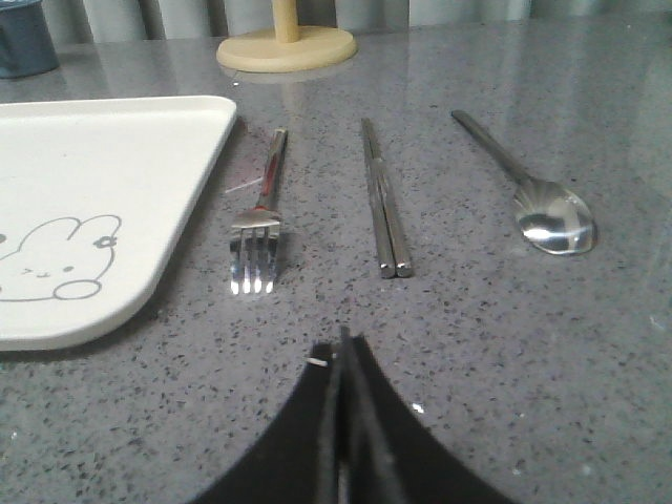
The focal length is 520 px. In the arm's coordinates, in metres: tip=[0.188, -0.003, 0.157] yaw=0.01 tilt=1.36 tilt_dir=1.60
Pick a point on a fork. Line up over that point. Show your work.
Fork: pixel (260, 215)
Going straight down, the gripper lands: below the picture
Gap right in the picture ≈ -0.042 m
Gap up in the picture ≈ 0.135 m
Picture right, in the arm's axes = (cos(yaw), sin(yaw)) = (cos(0.01), sin(0.01)) = (1.000, 0.010)
Picture up, in the arm's axes = (-sin(yaw), cos(yaw)) = (-0.010, 1.000)
Move = gap right × picture right + gap up × picture up = -0.042 × (1.000, 0.010) + 0.135 × (-0.010, 1.000) = (-0.043, 0.135) m
Goal = tip + move = (0.188, -0.003) + (-0.043, 0.135) = (0.145, 0.132) m
Distance to move = √((-0.043)² + 0.135²) = 0.142 m
Lined up to begin with (within 0.02 m)? 0.142 ≥ 0.02, so no
